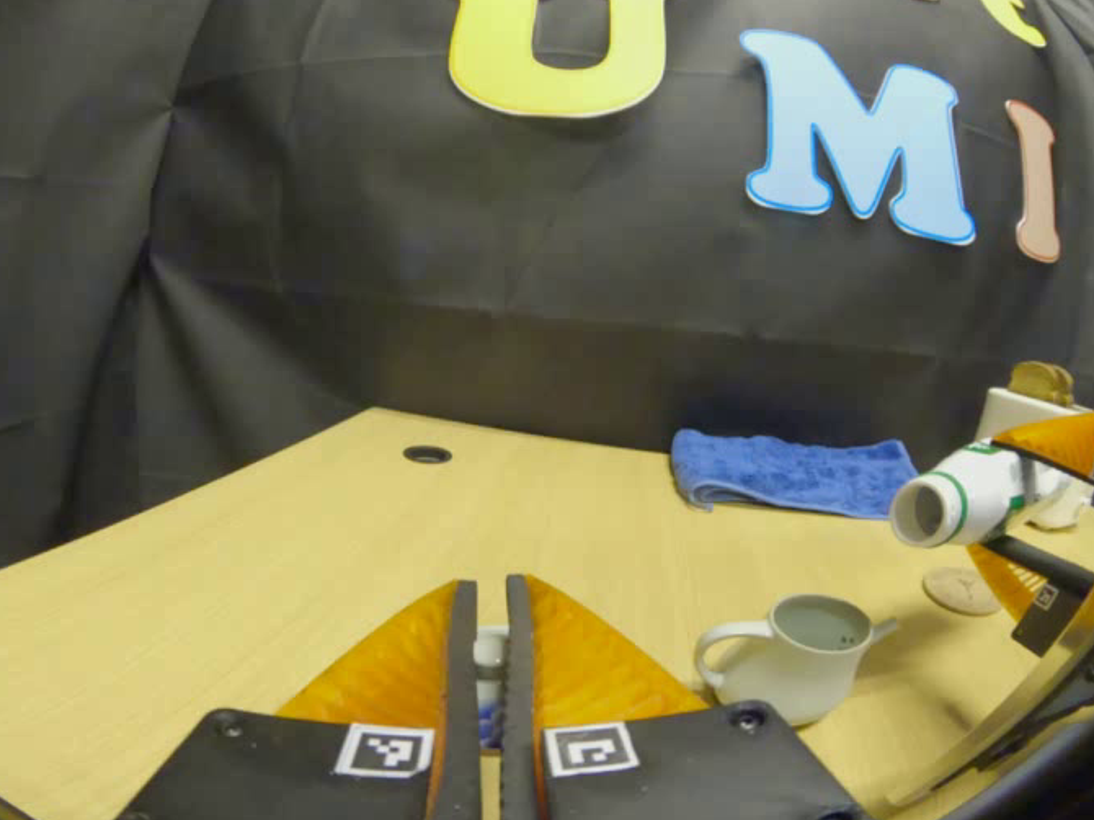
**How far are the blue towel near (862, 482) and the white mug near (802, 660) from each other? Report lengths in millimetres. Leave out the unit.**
434

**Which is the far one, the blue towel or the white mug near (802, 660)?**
blue towel

